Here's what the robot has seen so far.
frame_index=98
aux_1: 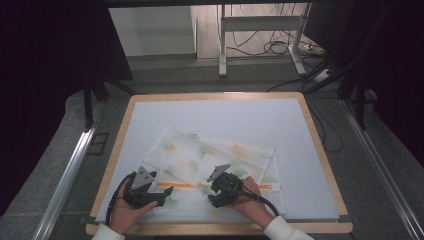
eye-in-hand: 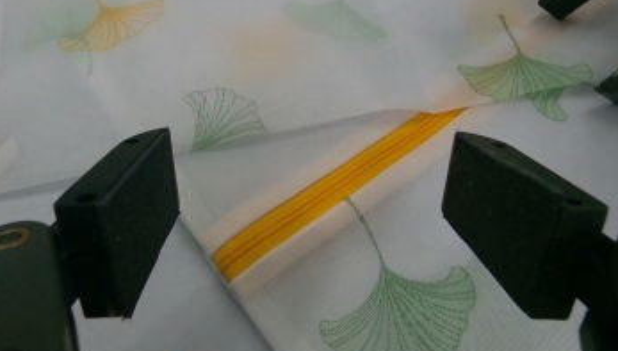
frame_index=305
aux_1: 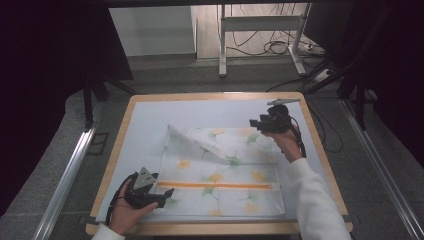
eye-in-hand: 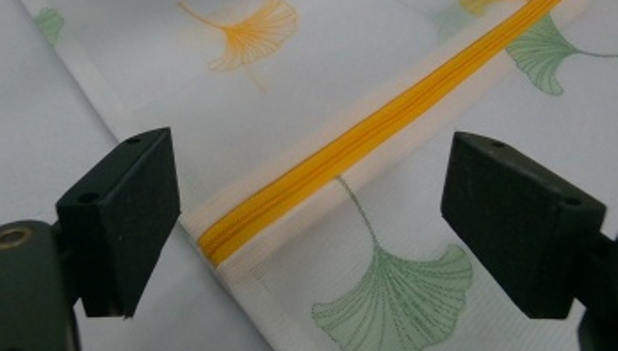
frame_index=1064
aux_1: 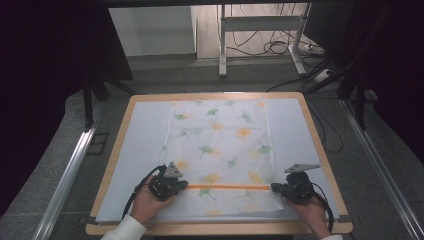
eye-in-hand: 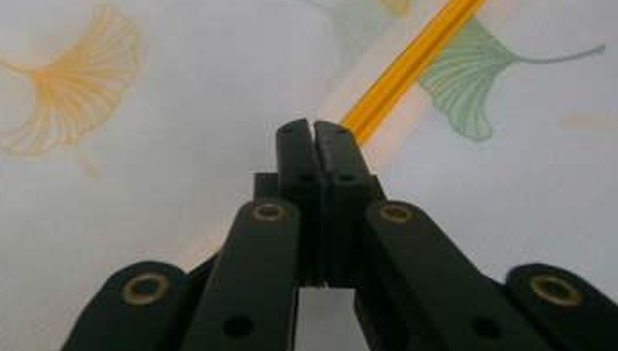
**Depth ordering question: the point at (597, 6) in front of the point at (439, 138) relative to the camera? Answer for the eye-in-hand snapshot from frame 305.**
No.

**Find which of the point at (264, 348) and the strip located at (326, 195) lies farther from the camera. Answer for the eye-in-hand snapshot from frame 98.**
The strip located at (326, 195).

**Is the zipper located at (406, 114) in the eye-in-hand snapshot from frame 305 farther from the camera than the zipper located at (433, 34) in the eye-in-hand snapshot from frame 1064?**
Yes.

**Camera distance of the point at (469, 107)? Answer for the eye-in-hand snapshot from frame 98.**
About 17.3 cm.

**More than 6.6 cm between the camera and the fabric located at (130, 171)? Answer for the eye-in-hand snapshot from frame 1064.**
Yes.

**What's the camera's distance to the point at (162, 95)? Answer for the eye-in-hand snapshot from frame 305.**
About 15.9 cm.

